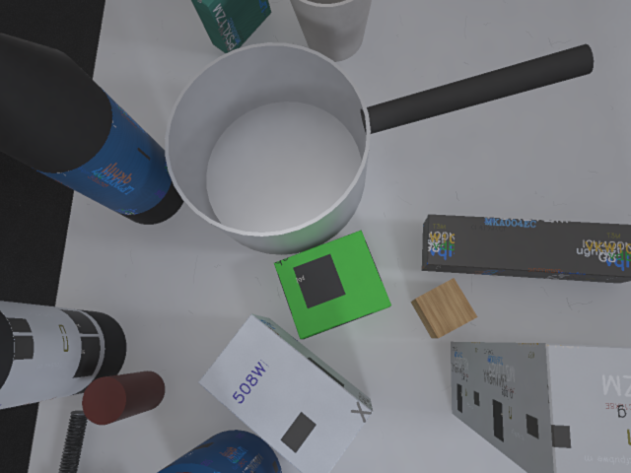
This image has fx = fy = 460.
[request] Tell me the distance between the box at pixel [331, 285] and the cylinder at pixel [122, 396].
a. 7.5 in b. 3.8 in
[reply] a.
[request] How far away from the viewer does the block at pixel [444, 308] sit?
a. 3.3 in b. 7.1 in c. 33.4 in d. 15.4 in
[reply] d.
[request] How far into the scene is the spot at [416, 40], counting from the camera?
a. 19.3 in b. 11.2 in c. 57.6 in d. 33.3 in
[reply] a.
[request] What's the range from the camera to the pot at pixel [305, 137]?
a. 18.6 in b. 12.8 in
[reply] a.
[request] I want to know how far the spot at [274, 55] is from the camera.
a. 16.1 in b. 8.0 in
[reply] a.
